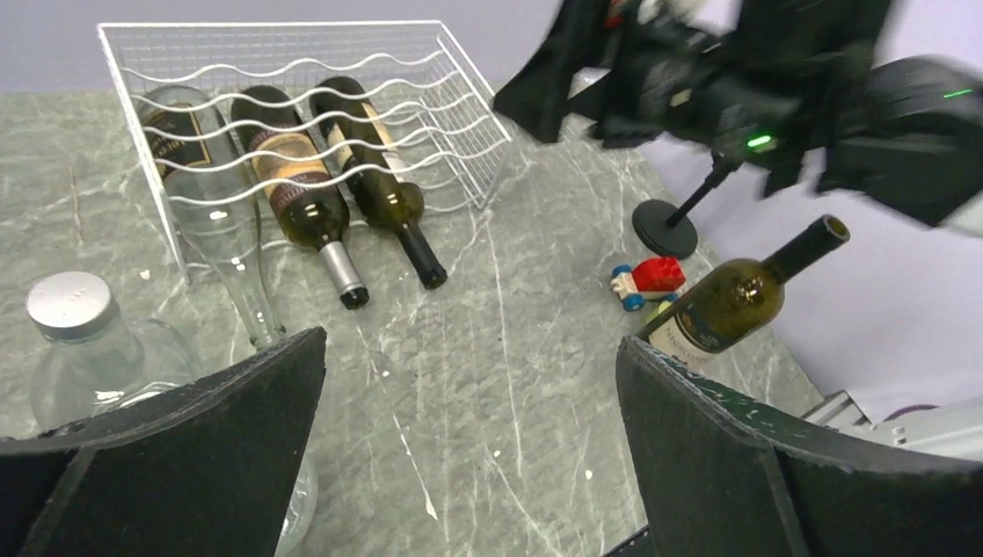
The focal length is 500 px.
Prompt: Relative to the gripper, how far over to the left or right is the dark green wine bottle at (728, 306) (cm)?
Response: 24.0 cm right

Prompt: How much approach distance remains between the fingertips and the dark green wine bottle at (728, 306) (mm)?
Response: 214 mm

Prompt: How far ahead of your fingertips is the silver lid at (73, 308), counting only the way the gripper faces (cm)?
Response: 5.8 cm

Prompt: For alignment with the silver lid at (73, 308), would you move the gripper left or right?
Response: left

